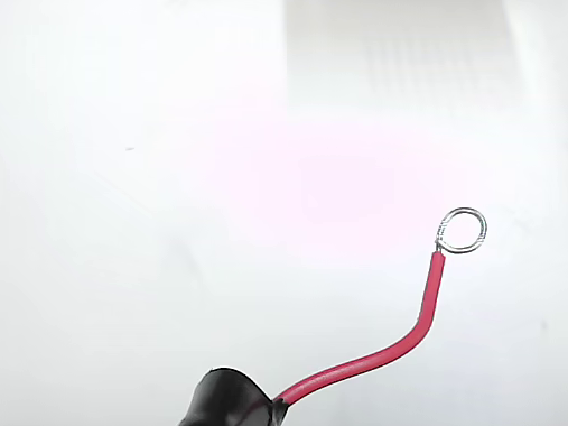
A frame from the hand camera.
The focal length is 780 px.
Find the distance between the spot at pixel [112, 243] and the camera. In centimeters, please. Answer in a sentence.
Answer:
The camera is separated from the spot at pixel [112, 243] by 25.7 centimeters.
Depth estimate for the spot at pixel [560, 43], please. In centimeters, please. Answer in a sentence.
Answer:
The spot at pixel [560, 43] has a depth from the camera of 28.5 centimeters.
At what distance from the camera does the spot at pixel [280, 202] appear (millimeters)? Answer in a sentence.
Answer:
Along the camera's viewing axis, the spot at pixel [280, 202] is 260 millimeters out.
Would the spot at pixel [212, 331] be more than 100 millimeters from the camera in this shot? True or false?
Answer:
true
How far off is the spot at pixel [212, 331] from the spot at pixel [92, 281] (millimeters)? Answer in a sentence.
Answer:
As the crow flies, the spot at pixel [92, 281] to the spot at pixel [212, 331] is 45 millimeters.
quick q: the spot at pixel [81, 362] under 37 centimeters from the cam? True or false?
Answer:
true
